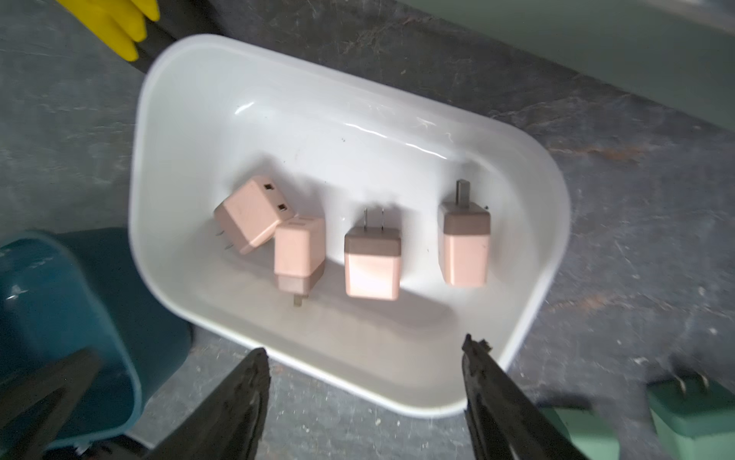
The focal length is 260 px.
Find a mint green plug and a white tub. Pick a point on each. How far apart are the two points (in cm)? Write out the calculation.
Mint green plug: at (578, 424), depth ≈ 19.2 cm
White tub: at (243, 110), depth ≈ 20.9 cm
Offset in the image plane ≈ 34.2 cm
Depth offset = 20.9 − 19.2 = 1.7 cm
Distance = √(offset in the image plane² + depth offset²) = √(34.2² + 1.7²) = 34.2 cm
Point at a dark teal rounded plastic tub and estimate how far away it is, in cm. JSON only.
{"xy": [77, 301], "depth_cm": 28.1}
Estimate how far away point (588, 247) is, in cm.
18.4
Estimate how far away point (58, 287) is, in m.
0.280
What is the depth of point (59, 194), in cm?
26.1
